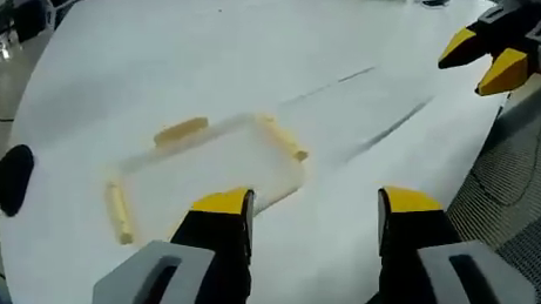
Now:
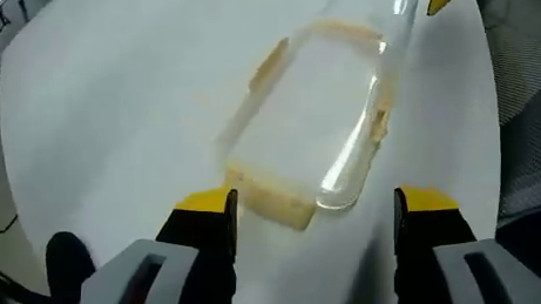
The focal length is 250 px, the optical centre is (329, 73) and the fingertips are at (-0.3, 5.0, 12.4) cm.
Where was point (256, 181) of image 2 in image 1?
[123, 201]
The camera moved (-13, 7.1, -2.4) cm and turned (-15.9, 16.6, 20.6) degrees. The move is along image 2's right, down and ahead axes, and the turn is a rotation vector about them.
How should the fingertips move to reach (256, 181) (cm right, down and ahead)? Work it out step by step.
In image 1: (123, 201)
Lens distortion: too large to triangulate
Estimated depth ≈ 15.4 cm
Right of the camera ≈ -5.0 cm
Down from the camera ≈ 7.3 cm
From the fingertips = (right, down, depth) - fingertips = (-5.0, 7.3, 15.4) - (-0.3, 5.0, 12.4) = (-4.7, 2.3, 3.0) cm
Between the fingers? no
